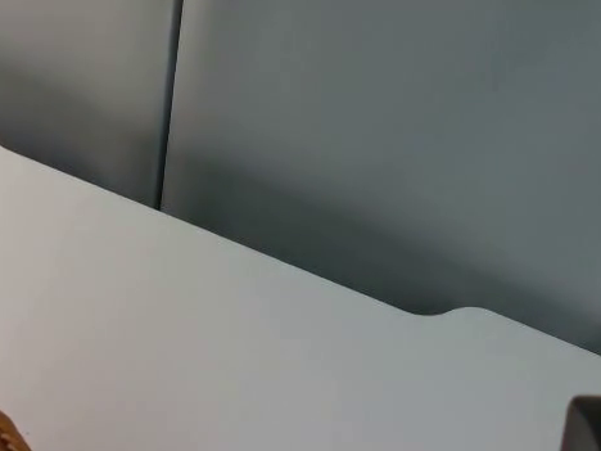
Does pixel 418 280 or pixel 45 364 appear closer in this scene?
pixel 45 364

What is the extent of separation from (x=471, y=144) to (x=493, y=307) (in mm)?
192

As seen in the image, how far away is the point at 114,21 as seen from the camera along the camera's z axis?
0.53 metres

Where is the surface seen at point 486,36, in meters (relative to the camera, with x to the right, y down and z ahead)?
(0.102, -0.104, 0.431)

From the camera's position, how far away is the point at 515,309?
24.92 inches

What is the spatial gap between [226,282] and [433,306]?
8.02 inches

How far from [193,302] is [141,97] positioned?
158mm

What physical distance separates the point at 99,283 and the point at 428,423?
0.807 feet

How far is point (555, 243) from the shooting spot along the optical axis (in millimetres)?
551

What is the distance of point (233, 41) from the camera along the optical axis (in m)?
0.50

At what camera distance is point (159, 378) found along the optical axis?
0.51 metres

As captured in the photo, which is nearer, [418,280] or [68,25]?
[68,25]

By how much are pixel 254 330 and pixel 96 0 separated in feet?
0.80

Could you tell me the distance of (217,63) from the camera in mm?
523

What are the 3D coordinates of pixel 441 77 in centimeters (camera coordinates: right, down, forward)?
(8.4, -8.8, 46.5)

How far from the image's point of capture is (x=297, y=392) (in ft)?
1.74

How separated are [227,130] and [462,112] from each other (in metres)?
0.18

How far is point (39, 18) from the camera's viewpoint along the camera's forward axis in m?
0.55

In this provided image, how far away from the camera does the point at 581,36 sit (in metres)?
0.41

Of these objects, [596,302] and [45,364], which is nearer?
[45,364]

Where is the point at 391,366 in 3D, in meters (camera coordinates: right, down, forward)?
(0.065, 0.101, 0.557)
